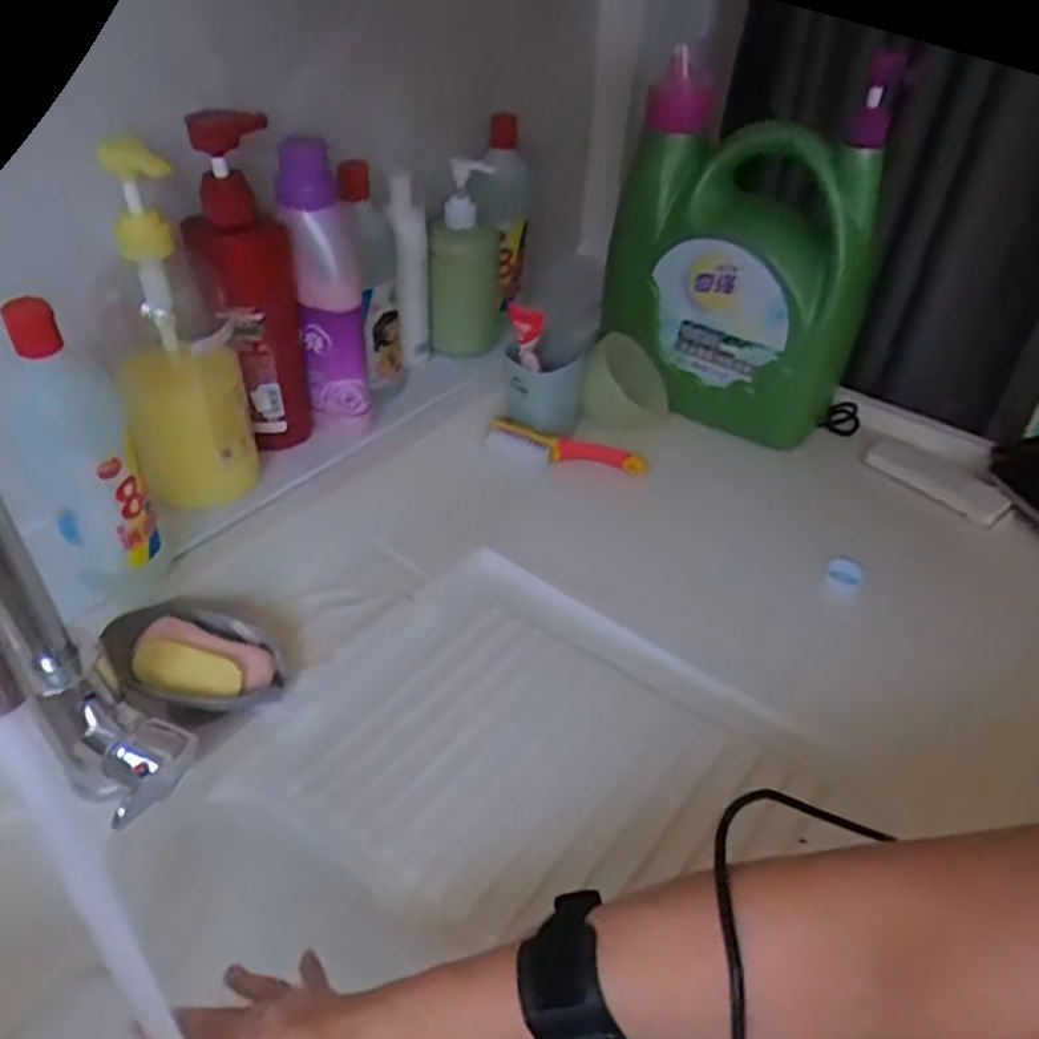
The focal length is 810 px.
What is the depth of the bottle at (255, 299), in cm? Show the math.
Edges: (211, 110), (277, 450)
Real size ≈ 26.3 cm
Apparent size = √((277 − 211)² + (450 − 110)²) = 346 px
Distance = focal length × real size ÷ apparent size = 810 × 26.3 ÷ 346 = 61.6 cm
